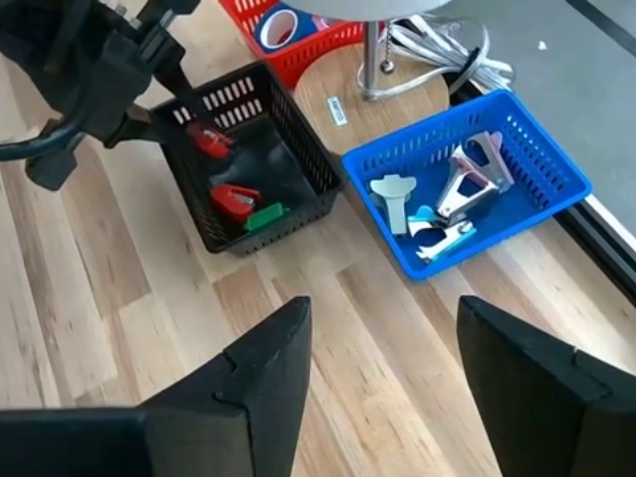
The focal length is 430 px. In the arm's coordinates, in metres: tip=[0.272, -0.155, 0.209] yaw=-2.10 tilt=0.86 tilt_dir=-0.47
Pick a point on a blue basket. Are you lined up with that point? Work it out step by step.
Blue basket: at (541, 174)
Where the gripper would land, going straight down: (384, 413)
Gap right in the picture ≈ 0.131 m
Gap up in the picture ≈ 0.174 m
Picture right, in the arm's axes = (cos(yaw), sin(yaw)) = (cos(-2.10), sin(-2.10)) = (-0.505, -0.863)
Picture up, in the arm's axes = (-sin(yaw), cos(yaw)) = (0.863, -0.505)
Move = gap right × picture right + gap up × picture up = 0.131 × (-0.505, -0.863) + 0.174 × (0.863, -0.505) = (0.084, -0.201) m
Target = tip + move = (0.272, -0.155) + (0.084, -0.201) = (0.356, -0.356) m
Length of the move = √(0.084² + (-0.201)²) = 0.218 m
Lined up (within 0.02 m)? 0.218 ≥ 0.02, so no
